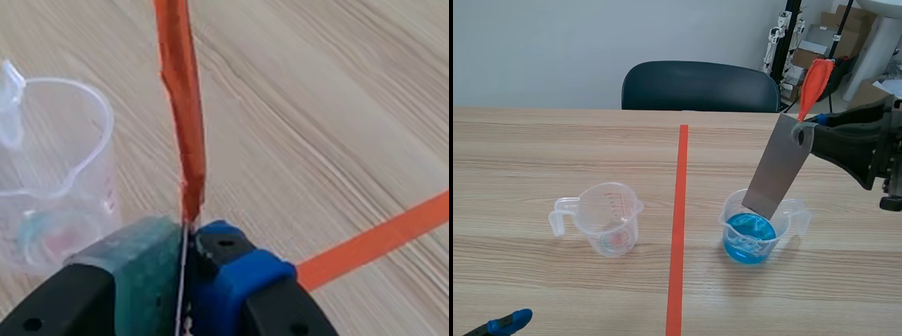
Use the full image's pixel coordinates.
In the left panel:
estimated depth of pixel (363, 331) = 14.1 in
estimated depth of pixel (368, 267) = 15.3 in
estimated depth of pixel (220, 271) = 4.1 in
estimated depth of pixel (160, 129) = 19.1 in
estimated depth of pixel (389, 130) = 18.5 in
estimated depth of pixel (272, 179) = 17.4 in
